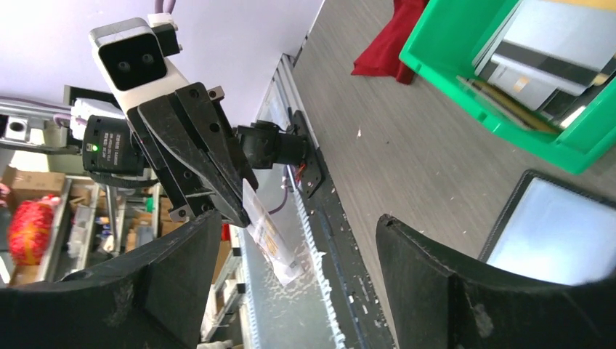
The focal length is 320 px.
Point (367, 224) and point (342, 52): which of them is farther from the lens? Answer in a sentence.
Point (342, 52) is deeper.
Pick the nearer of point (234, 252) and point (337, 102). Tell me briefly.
Should be point (337, 102).
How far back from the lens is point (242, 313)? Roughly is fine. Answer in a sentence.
Point (242, 313) sits about 92 centimeters away.
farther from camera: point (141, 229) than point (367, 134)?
Yep.
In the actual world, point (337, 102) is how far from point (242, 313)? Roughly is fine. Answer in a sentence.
I'd say 68 centimeters.
